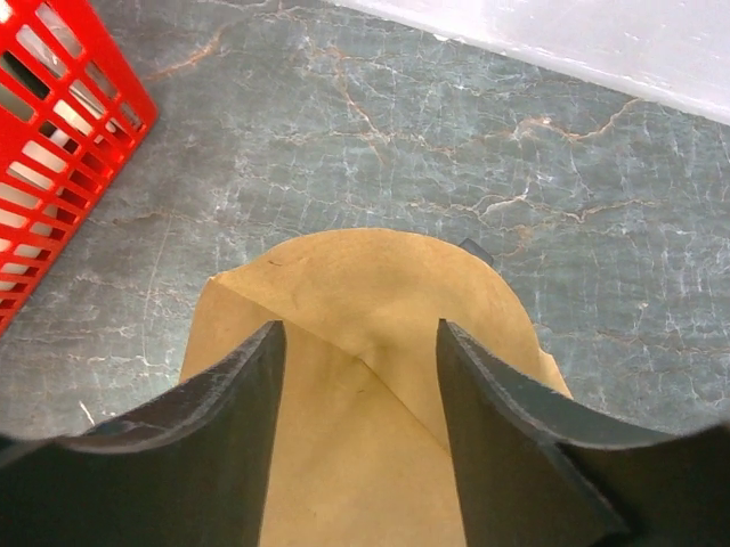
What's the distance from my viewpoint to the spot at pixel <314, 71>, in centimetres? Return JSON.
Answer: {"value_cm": 39.9}
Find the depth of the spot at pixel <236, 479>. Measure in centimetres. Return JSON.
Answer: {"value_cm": 9.1}
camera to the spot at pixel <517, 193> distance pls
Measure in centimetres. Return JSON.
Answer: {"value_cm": 38.3}
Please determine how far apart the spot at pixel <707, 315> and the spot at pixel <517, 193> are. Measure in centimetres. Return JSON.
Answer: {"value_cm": 17.1}
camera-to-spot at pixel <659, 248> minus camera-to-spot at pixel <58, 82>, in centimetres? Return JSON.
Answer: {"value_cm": 10.4}
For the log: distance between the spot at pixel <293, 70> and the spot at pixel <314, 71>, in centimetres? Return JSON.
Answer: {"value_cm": 1.7}
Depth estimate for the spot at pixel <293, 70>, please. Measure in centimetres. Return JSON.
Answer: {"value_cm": 39.9}
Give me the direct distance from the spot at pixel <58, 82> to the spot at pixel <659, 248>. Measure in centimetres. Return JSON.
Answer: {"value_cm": 42.1}
